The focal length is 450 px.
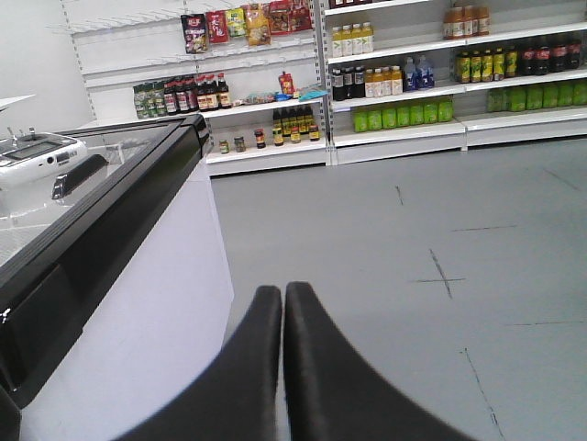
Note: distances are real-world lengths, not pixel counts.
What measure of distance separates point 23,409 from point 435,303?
146.9 cm

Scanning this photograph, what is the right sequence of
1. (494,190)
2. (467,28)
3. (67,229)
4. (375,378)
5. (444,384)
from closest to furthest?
(375,378) → (67,229) → (444,384) → (494,190) → (467,28)

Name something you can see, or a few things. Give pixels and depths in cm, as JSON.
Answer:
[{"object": "cabinet", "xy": [157, 304], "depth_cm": 71.2}, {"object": "grey floor", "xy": [385, 277], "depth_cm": 182.5}]

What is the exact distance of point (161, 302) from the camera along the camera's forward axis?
0.730 meters

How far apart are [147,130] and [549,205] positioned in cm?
201.0

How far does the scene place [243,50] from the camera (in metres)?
3.336

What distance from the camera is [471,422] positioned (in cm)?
116.5

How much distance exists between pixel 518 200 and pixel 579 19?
1748 mm

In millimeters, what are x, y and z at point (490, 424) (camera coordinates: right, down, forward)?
(525, 561, 1152)

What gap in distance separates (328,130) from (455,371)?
2.443 m

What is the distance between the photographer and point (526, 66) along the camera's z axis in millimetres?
3095

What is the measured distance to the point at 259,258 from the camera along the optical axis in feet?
6.920

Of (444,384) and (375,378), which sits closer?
(375,378)

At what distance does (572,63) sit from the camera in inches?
121.42

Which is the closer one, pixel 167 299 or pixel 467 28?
pixel 167 299

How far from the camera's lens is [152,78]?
3508mm

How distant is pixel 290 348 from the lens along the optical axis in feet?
0.352

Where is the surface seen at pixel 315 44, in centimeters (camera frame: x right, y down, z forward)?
(24.6, -114.1, 330.8)
